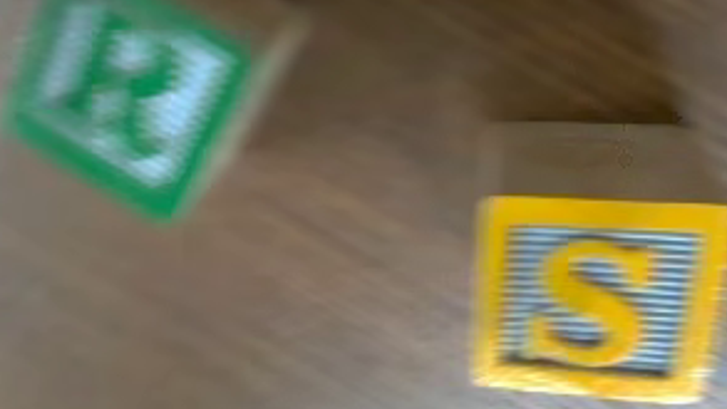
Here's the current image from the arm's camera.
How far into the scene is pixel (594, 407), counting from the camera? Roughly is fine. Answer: 15 cm.
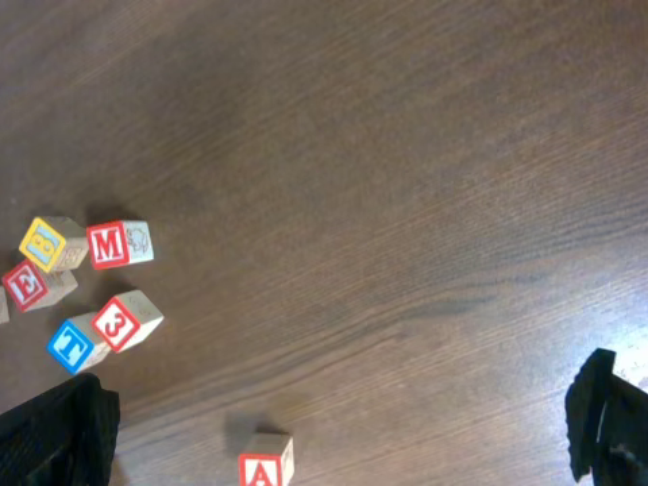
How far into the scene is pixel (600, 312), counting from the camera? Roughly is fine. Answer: 28 cm.
